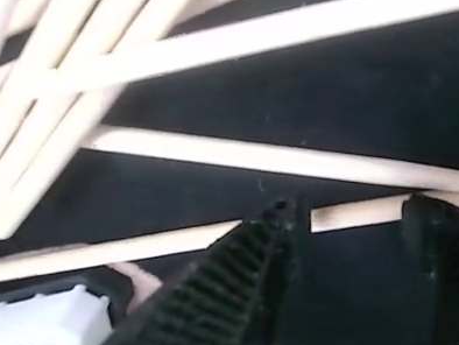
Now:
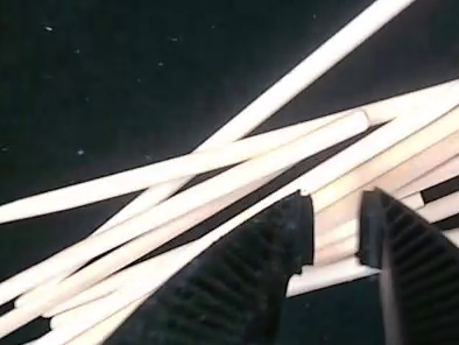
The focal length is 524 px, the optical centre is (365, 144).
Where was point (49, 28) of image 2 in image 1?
out of view
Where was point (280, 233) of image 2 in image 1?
on the gripper
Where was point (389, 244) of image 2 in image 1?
on the gripper
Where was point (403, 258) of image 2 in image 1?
on the gripper
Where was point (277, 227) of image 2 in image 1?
on the gripper
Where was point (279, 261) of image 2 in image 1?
on the gripper
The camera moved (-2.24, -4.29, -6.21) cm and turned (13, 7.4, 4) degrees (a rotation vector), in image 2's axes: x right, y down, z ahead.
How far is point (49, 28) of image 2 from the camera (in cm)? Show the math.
In image 1: out of view, so can't triangulate
Depth by eye ≈ 13.6 cm
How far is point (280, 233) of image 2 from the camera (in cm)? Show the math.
In image 1: it moves with the camera, so can't triangulate
Depth by eye ≈ 11.6 cm
